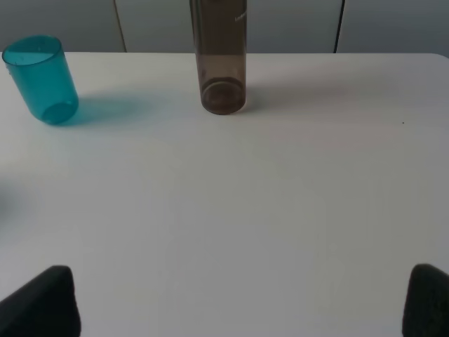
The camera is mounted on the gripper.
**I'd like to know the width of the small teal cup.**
approximately 5.6 cm

